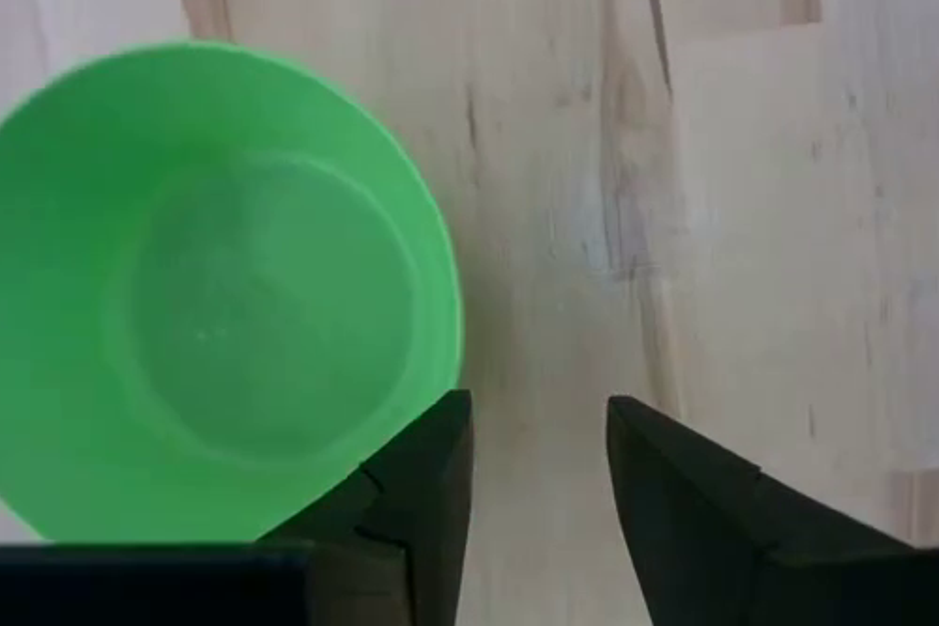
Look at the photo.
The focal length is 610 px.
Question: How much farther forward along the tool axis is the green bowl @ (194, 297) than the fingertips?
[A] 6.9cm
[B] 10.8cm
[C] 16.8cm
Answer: A

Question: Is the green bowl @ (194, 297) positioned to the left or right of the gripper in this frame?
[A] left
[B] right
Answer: A

